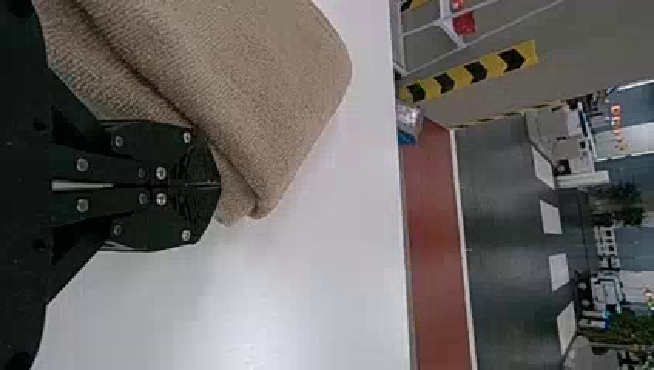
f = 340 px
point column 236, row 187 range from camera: 0.2 m
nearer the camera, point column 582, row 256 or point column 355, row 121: point column 355, row 121
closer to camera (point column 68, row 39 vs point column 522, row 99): point column 68, row 39
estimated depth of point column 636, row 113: 10.2 m
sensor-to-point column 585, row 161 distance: 7.3 m
